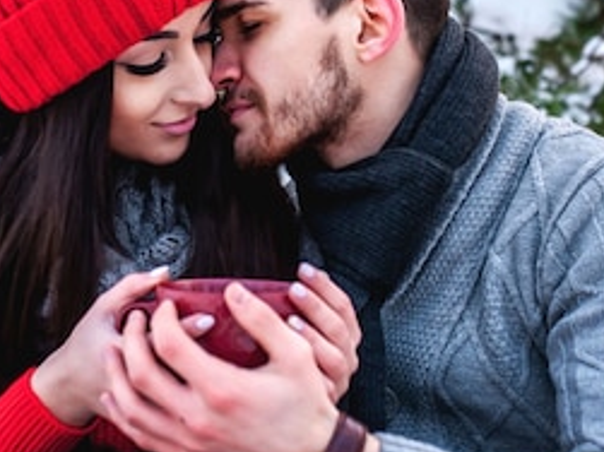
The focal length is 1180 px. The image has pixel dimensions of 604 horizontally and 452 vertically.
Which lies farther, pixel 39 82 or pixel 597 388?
pixel 39 82

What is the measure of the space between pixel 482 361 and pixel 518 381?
52mm

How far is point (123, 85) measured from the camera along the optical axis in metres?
1.66

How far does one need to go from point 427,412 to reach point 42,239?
58 centimetres

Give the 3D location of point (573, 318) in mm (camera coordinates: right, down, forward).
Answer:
(327, 111, 1450)

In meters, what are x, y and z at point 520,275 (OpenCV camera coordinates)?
(0.29, 0.06, 1.57)

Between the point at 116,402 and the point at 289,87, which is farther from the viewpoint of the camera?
the point at 289,87

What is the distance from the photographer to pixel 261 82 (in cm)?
171

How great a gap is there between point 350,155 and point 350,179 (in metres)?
0.12

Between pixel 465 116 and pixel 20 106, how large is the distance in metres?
0.63

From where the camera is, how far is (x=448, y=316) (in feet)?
5.36

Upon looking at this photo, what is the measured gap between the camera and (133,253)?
1.70 metres

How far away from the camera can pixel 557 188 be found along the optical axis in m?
1.56

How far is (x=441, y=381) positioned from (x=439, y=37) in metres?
0.51

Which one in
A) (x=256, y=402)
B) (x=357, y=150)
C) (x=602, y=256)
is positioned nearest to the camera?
(x=256, y=402)

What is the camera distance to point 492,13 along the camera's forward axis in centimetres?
319

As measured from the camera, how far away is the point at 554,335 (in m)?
1.49

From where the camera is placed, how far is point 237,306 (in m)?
1.21

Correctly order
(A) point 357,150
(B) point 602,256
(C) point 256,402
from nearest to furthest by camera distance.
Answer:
(C) point 256,402
(B) point 602,256
(A) point 357,150

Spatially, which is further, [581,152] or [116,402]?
[581,152]

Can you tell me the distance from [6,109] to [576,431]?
3.12 feet

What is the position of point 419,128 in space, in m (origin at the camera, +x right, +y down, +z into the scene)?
(0.16, -0.14, 1.66)

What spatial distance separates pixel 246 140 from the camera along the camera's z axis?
1736mm
